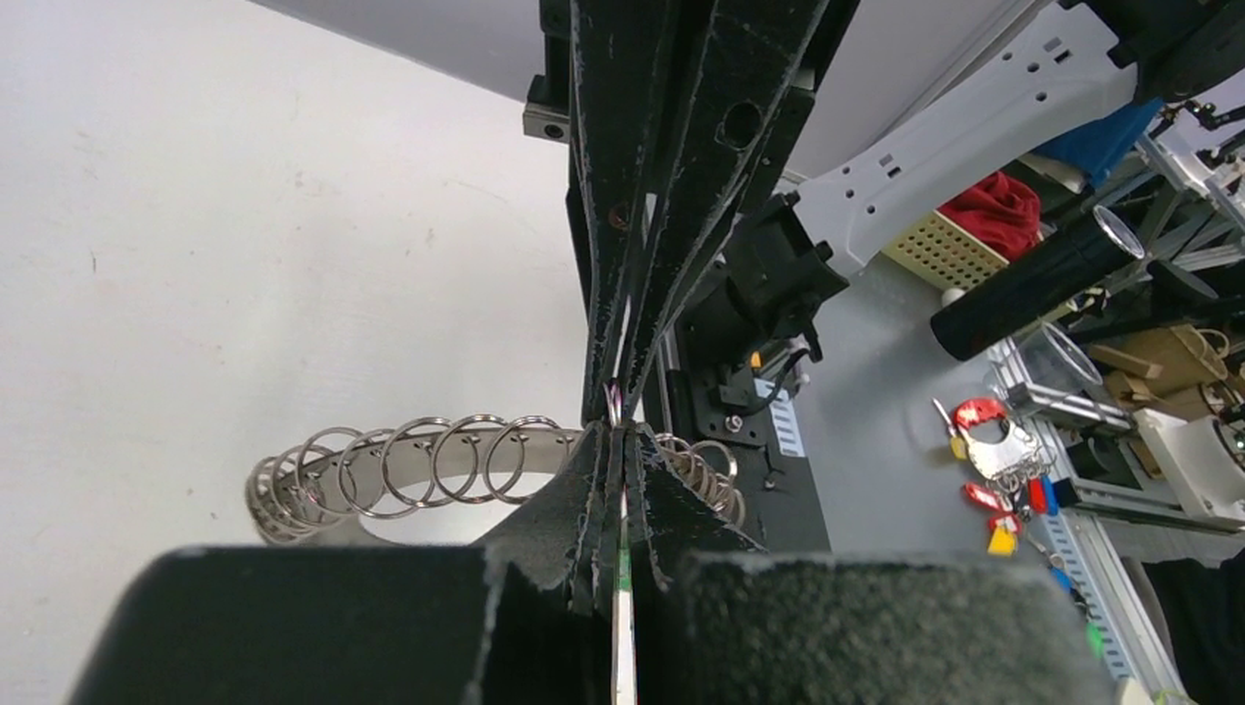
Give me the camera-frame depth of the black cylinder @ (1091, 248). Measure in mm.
637 millimeters.
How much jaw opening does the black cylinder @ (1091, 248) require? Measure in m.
0.065 meters.
